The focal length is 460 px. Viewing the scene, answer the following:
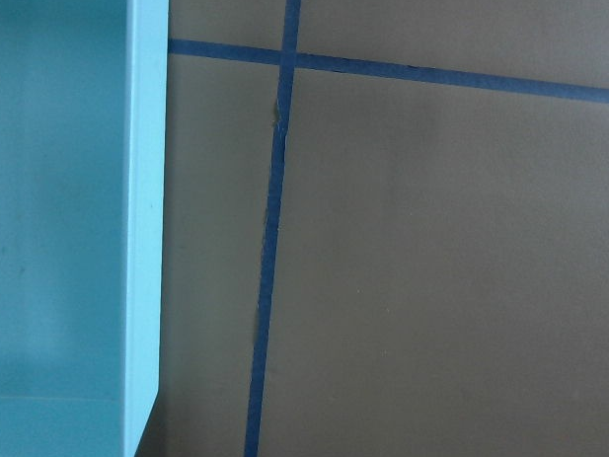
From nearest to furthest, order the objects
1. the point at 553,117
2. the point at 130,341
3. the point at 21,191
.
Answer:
1. the point at 130,341
2. the point at 21,191
3. the point at 553,117

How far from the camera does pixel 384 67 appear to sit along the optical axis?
0.330 meters

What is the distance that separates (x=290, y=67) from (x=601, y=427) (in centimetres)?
37.5

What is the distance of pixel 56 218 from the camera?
1.050 ft

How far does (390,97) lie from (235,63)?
11.4 cm

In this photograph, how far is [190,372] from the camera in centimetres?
34.1

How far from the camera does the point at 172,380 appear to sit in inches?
13.41

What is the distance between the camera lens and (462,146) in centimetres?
33.9

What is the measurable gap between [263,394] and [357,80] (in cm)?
24.4

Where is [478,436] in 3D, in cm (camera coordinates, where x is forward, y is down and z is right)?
(36.1, 16.5, 13.8)

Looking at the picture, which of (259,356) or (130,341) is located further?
(259,356)

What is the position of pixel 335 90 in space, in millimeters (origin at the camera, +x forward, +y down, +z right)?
(329, -100, 22)

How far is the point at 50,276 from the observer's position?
32.3cm

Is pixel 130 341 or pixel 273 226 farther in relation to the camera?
pixel 273 226

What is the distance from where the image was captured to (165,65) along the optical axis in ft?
1.029

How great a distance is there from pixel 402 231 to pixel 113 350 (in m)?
0.230

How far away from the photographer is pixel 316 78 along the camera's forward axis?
0.327 metres

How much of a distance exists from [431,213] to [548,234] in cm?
9.3

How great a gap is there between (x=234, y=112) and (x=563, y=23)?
25.0 centimetres

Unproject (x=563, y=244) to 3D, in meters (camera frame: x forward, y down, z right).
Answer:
(0.352, 0.012, 0.199)

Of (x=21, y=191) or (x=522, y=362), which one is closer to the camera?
(x=21, y=191)

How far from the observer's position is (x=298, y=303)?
342 millimetres

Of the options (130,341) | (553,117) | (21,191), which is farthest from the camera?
(553,117)
